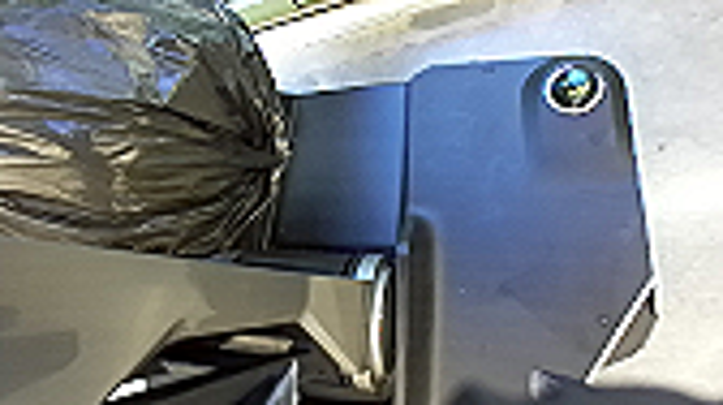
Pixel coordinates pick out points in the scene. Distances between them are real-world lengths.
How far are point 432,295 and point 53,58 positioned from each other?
35.5cm

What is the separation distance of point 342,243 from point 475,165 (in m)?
0.178

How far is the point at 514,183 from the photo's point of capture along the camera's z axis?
0.390 m

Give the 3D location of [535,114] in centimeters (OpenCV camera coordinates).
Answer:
(18.1, -9.1, 40.1)

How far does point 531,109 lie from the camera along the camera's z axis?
0.403 metres

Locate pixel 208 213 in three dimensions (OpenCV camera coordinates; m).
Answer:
(-0.131, 0.009, 0.335)

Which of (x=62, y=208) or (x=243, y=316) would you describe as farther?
(x=62, y=208)

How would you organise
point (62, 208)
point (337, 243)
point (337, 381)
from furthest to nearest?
point (337, 243) > point (337, 381) > point (62, 208)

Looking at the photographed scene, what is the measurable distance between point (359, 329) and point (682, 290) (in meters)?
0.573

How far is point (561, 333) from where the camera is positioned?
1.154 ft

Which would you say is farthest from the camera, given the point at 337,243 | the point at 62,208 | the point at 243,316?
the point at 337,243

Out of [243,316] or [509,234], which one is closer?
[243,316]

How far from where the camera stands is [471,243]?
38.7 cm

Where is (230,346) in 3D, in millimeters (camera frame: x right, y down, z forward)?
(-92, 102, 275)

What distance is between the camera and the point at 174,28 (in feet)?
0.968

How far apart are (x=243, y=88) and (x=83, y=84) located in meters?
0.117

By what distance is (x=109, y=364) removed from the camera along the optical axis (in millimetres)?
149

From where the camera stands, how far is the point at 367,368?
33.3 centimetres

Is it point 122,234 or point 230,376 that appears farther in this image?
point 122,234

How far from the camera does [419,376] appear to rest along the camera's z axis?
1.215 ft

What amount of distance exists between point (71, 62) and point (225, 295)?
0.656ft

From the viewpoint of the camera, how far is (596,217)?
365mm

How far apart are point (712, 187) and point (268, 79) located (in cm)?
68.3
